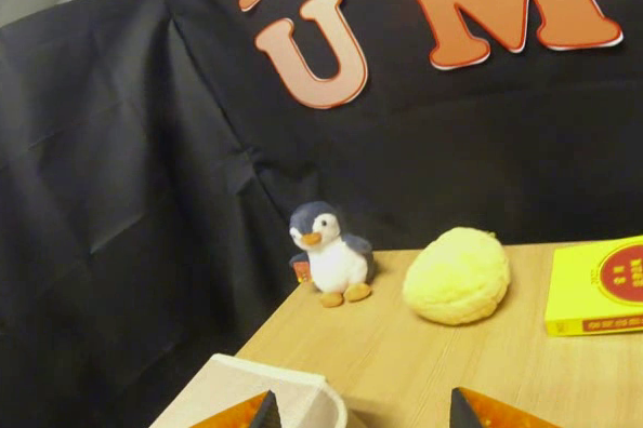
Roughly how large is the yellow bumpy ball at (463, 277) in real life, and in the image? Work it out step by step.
Physical span ≈ 14.9 cm
Endpoints: (414, 261), (506, 292)
Apparent span = √((506 - 414)² + (292 - 261)²) = 97 px
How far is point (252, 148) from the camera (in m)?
1.018
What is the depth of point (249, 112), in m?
0.931
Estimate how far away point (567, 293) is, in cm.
43.7
